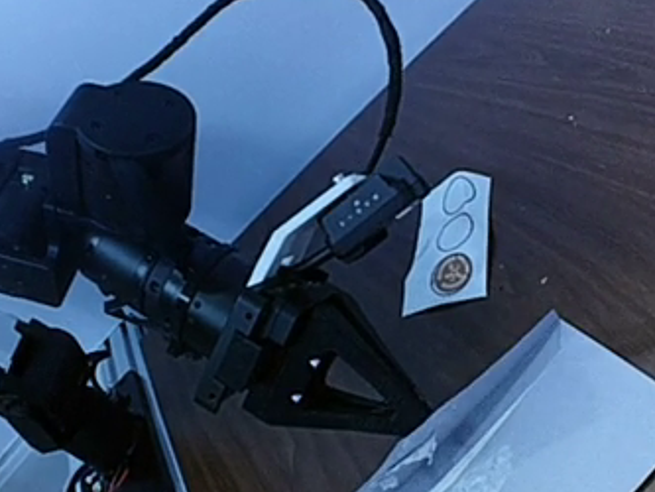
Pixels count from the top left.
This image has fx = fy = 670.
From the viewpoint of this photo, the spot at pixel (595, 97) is 47.8 cm away.
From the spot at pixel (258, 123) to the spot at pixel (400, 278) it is 30.8 cm.
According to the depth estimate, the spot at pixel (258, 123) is 72.3 cm from the camera.
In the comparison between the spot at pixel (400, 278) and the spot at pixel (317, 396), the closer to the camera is the spot at pixel (317, 396).
